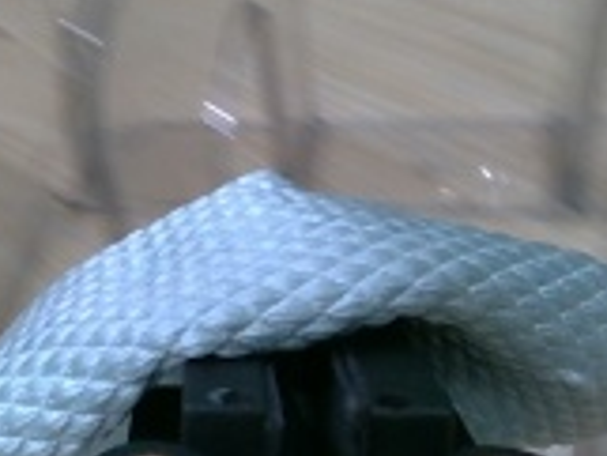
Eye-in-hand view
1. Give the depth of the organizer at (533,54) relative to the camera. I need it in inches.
Its depth is about 11.9 in.
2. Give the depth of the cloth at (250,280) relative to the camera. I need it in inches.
Its depth is about 3.4 in.
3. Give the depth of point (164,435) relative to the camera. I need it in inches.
Its depth is about 3.3 in.
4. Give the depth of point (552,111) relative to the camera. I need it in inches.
Its depth is about 11.0 in.
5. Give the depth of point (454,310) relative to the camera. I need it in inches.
Its depth is about 3.5 in.
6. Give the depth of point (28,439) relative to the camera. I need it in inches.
Its depth is about 3.2 in.
